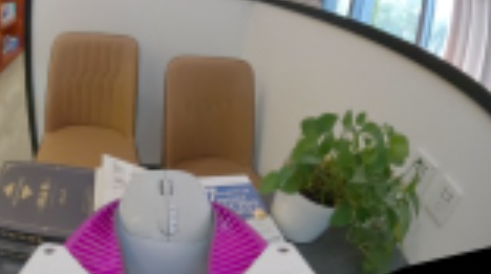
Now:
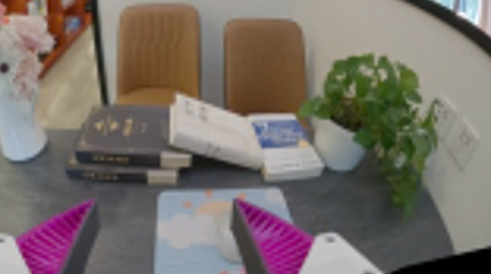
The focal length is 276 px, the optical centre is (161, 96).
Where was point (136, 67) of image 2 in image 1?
[67, 102]
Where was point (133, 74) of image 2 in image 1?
[63, 109]
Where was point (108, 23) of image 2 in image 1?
[40, 50]
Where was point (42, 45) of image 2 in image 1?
out of view
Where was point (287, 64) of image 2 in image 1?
[235, 107]
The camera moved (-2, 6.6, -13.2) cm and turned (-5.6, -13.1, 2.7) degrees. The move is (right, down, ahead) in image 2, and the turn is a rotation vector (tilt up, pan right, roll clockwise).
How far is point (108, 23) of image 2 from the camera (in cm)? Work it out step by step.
Same point in image 1: (40, 50)
Lens distortion: too large to triangulate
Depth by eye ~ 149.0 cm
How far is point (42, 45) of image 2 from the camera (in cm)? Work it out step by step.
Same point in image 1: out of view, so can't triangulate
Depth by eye ~ 47.1 cm
